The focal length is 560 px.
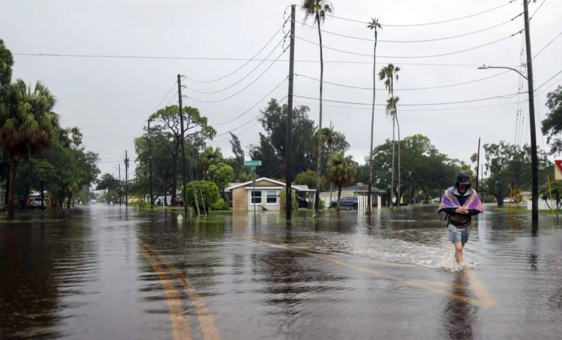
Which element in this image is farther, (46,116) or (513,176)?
(513,176)

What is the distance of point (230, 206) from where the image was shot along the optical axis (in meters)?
68.8

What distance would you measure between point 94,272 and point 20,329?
459cm

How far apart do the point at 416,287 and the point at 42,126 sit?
29791mm

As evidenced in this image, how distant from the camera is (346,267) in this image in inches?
426

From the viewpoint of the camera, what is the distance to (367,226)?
2585cm

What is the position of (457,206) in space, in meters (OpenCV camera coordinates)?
(3.23, 0.68, 10.29)

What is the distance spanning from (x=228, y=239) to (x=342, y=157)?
36.3 metres

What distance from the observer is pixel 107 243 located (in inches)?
673

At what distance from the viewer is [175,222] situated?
107 feet

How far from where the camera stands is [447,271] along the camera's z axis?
990 centimetres

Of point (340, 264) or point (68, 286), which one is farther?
point (340, 264)

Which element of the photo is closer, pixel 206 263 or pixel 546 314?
pixel 546 314

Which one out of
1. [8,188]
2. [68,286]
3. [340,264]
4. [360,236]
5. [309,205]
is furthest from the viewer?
[309,205]

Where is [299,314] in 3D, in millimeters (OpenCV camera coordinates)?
(221, 1704, 6611)

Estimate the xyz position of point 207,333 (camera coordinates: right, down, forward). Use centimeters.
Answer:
(-75, 168, 578)

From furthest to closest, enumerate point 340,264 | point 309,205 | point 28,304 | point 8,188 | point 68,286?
point 309,205 → point 8,188 → point 340,264 → point 68,286 → point 28,304

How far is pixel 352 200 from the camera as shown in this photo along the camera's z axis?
69.3 metres

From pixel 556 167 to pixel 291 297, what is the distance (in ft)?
51.6

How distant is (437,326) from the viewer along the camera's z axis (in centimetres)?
595

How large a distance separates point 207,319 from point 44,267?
20.7 ft

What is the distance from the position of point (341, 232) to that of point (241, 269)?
37.4ft

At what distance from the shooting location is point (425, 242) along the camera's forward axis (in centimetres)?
1655
